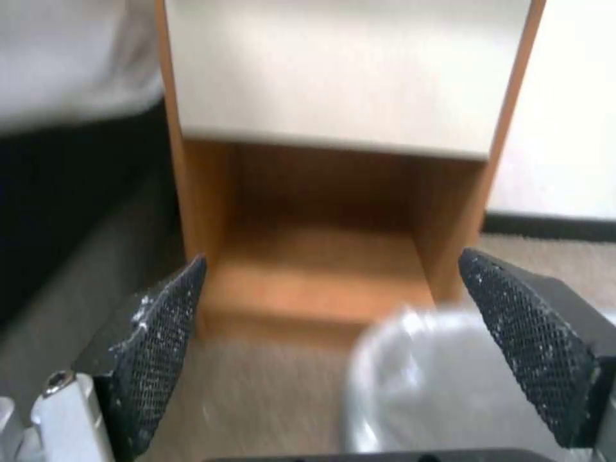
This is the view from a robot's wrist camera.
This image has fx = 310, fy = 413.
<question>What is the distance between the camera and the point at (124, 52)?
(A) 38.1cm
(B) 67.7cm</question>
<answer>(A)</answer>
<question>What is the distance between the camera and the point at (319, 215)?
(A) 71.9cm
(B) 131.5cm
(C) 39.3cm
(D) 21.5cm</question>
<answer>(A)</answer>
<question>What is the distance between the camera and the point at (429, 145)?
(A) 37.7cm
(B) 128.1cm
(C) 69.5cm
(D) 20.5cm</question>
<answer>(A)</answer>
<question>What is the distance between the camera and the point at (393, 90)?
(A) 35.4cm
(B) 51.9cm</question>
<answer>(A)</answer>
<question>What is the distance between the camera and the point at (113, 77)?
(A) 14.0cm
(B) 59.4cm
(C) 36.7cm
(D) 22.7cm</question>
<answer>(C)</answer>
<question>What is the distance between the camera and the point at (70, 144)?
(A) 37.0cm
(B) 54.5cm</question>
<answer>(A)</answer>
